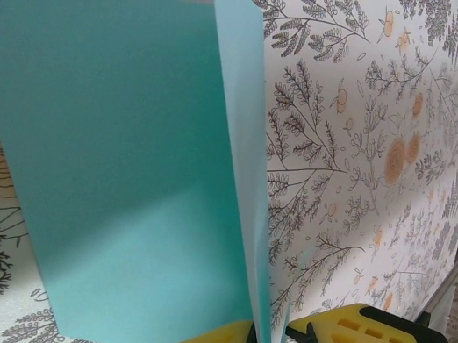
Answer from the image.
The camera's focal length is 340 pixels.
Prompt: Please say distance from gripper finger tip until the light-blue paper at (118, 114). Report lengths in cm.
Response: 7.6 centimeters

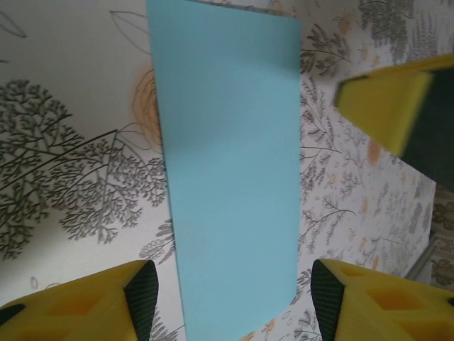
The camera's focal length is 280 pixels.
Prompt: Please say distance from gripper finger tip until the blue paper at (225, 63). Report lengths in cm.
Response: 10.8 centimeters

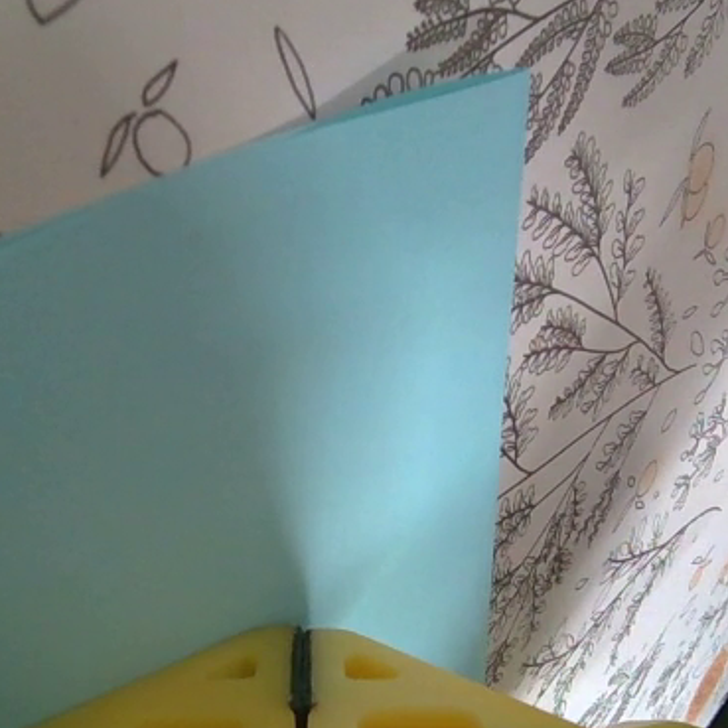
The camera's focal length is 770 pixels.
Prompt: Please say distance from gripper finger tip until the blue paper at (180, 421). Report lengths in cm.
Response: 4.2 centimeters

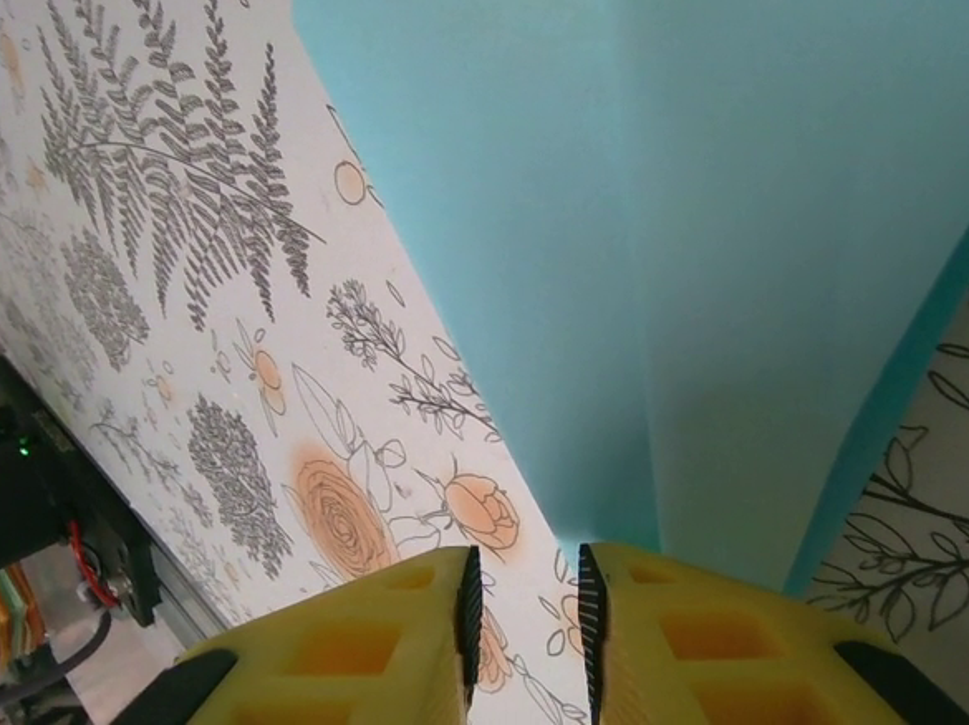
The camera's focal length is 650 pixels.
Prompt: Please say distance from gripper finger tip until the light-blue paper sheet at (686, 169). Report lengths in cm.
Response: 6.0 centimeters

